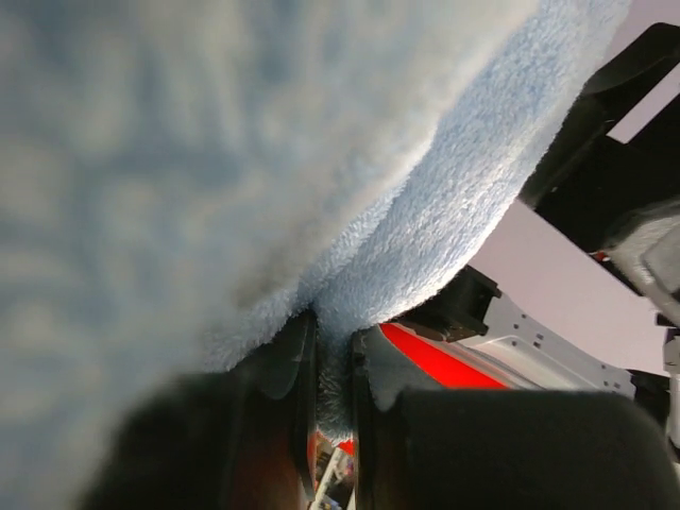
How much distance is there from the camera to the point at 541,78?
11.6cm

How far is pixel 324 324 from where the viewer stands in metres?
0.126

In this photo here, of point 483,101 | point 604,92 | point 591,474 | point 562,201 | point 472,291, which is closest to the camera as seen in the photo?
point 591,474

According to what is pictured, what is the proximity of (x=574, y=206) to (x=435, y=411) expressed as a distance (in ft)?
0.671

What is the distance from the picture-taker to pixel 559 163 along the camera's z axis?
0.203 m

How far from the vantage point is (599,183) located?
0.203 metres

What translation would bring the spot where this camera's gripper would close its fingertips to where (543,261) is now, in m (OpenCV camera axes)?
(0.338, -0.014, 0.537)

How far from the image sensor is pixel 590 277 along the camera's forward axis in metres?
0.663

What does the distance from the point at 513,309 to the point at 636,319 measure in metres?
0.339

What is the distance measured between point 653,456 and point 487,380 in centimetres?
73.3

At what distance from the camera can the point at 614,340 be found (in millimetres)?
665

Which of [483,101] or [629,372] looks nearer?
[483,101]

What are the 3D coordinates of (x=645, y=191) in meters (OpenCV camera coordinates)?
(0.141, -0.031, 0.190)

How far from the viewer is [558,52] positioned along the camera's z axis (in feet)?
0.376

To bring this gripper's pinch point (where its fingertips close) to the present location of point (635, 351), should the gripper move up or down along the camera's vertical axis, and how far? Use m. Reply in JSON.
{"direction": "down", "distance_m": 0.128}

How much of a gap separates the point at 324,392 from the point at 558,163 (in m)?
0.161

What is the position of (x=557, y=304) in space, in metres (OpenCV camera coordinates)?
(0.360, 0.076, 0.687)

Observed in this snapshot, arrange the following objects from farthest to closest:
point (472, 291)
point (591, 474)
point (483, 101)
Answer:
point (472, 291), point (483, 101), point (591, 474)

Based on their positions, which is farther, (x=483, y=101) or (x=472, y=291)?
(x=472, y=291)

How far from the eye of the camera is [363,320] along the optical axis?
11.9 centimetres

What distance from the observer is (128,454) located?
3.1 cm

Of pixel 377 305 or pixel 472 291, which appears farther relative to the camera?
pixel 472 291

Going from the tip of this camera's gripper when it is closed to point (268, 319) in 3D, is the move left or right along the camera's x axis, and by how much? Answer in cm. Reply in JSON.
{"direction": "left", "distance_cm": 1.8}

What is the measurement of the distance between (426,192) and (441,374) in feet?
2.077

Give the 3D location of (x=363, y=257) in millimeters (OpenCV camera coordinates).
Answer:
(7, 0, 128)

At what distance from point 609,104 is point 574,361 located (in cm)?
34.5

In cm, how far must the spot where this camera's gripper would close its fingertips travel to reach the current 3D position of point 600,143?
16.5
